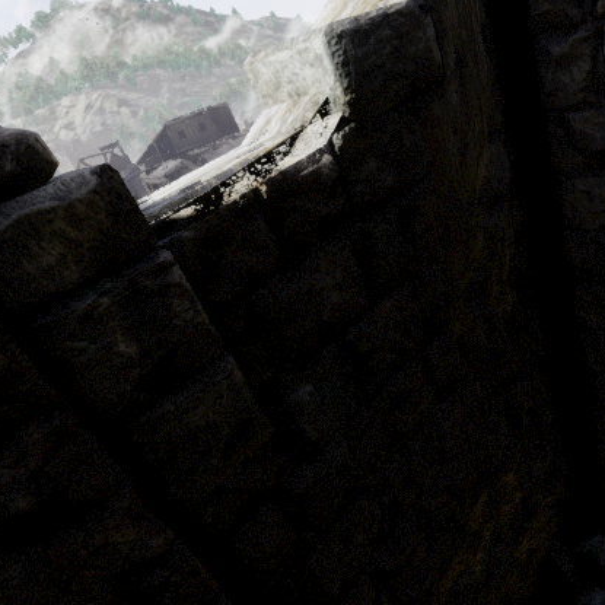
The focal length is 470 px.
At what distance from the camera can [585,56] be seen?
269 cm

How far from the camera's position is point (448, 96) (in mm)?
2654

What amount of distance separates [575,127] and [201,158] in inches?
1810

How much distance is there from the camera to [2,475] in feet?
4.51

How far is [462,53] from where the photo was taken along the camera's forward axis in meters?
2.71

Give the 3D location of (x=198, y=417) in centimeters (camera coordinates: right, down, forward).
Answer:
(-37, 43, 184)

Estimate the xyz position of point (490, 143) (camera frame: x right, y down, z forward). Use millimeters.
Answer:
(1295, -1090, 2997)

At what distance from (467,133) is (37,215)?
240 centimetres

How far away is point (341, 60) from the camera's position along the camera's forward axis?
2133 millimetres

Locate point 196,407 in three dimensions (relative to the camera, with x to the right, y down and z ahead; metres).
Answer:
(-0.38, 0.39, 1.83)

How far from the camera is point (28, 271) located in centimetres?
147

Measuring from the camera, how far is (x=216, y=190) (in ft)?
6.58

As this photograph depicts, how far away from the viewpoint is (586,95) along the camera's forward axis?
2799 mm

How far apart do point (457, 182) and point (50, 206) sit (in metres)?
2.22

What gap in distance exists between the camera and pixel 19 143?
1544 mm
